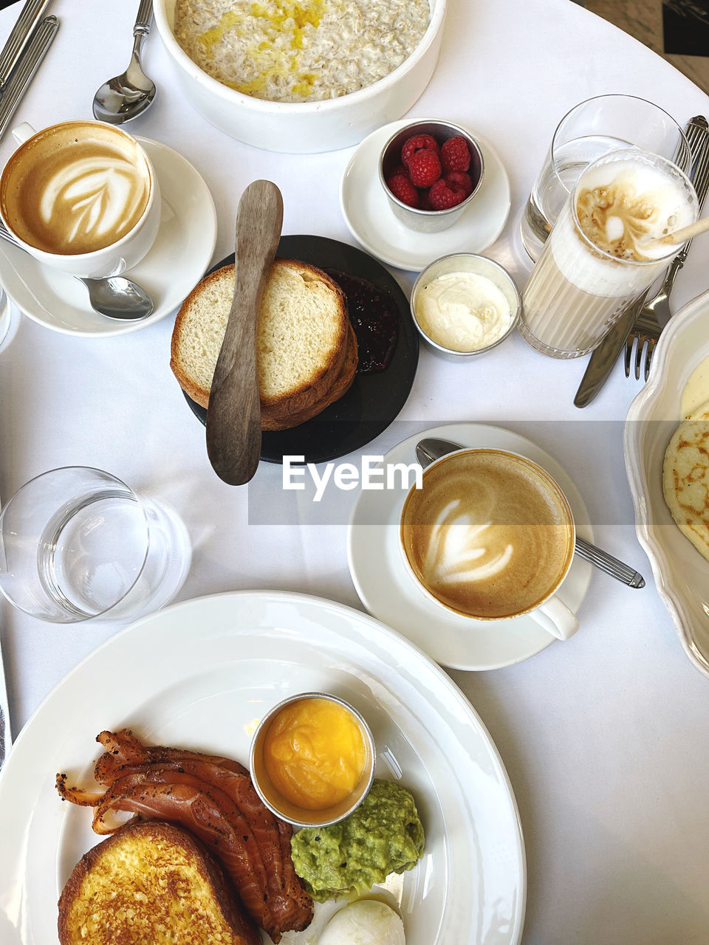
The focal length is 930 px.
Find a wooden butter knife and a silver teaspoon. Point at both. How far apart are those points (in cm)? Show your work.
Wooden butter knife: pixel (241, 339), depth ≈ 52.6 cm
Silver teaspoon: pixel (580, 546), depth ≈ 52.9 cm
Gap across the image ≈ 22.7 cm
Depth gap = 52.9 − 52.6 = 0.3 cm
Total distance = √(gap across the image² + depth gap²) = √(22.7² + 0.3²) = 22.7 cm
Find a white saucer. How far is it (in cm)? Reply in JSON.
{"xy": [411, 601], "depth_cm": 54.4}
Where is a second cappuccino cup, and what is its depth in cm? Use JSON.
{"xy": [490, 540], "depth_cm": 53.0}
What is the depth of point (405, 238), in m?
0.584
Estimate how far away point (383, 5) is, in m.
0.582
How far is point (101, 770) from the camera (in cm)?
53.3
